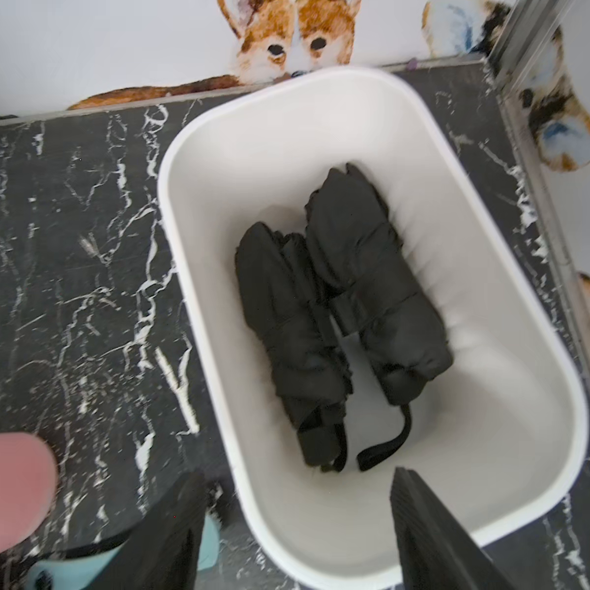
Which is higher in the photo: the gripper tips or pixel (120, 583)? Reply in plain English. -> In the photo, the gripper tips appear higher than pixel (120, 583).
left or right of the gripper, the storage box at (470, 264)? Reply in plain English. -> To reach the storage box at (470, 264), the hand has to go right.
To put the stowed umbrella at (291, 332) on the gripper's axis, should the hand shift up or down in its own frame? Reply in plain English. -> To aim directly at the stowed umbrella at (291, 332), the end effector must shift, in its own frame, down.
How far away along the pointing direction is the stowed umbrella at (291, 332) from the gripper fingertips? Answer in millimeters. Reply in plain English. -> The remaining forward travel before the fingers are even with the stowed umbrella at (291, 332) is 139 millimeters.
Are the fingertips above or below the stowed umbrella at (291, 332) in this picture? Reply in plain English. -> In the picture, the fingertips are below the stowed umbrella at (291, 332).
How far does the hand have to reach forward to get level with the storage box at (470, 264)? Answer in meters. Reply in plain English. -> In the pointing direction, the distance still to close between the jaws and the storage box at (470, 264) is 0.119 meters.
